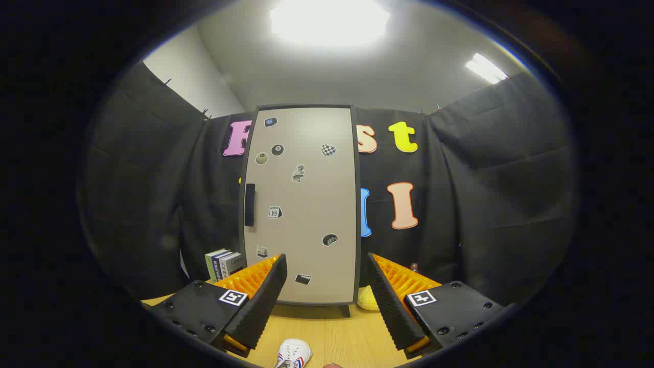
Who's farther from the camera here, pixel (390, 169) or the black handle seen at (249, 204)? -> Pixel (390, 169)
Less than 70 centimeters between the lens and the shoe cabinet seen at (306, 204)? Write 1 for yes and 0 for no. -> 1
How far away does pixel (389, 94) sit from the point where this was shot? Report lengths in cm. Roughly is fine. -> 117 centimeters
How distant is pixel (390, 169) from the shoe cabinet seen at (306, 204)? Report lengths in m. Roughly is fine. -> 0.68 meters
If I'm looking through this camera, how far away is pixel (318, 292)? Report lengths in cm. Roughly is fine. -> 44 centimeters
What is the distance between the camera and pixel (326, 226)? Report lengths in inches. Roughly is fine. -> 19 inches
